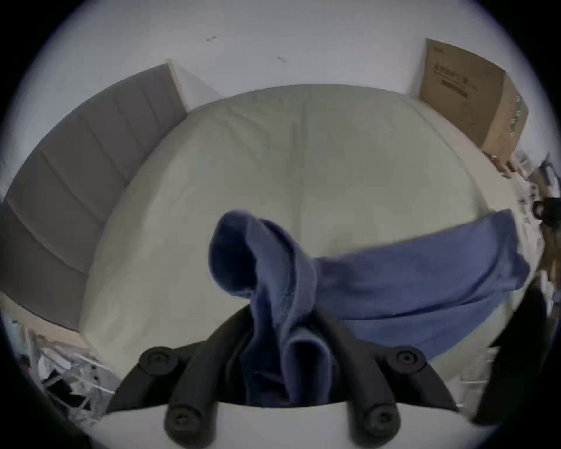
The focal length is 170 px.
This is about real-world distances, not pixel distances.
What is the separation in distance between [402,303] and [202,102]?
1.190 meters

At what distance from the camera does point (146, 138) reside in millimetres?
444

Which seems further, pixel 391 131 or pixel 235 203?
pixel 391 131

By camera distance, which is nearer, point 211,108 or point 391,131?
point 391,131

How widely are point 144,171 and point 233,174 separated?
1.403ft

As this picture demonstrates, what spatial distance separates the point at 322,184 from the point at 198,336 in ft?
0.914

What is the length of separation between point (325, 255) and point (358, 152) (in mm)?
222

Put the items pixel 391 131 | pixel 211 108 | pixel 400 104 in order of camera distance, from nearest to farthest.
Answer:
1. pixel 391 131
2. pixel 400 104
3. pixel 211 108

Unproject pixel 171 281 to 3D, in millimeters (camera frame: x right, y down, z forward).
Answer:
(-165, 85, 206)

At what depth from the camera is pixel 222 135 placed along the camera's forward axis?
0.415m

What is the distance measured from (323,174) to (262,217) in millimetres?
126

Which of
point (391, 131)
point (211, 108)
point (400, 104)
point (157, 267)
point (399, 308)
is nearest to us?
point (399, 308)

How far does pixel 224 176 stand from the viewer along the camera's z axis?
305mm

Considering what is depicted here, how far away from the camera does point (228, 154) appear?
34.9 centimetres

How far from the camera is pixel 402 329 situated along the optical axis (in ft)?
0.421

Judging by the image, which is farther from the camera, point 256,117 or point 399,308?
point 256,117

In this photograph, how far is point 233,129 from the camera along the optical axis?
1.394 ft

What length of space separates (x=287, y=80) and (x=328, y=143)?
0.735 m

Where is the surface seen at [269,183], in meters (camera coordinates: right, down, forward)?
(-0.019, -0.071, 0.273)

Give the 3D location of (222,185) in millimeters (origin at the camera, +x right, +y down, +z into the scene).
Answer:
(-108, -74, 292)

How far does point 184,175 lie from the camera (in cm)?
34.3

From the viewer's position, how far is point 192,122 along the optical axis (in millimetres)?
592

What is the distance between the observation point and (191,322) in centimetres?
17.1
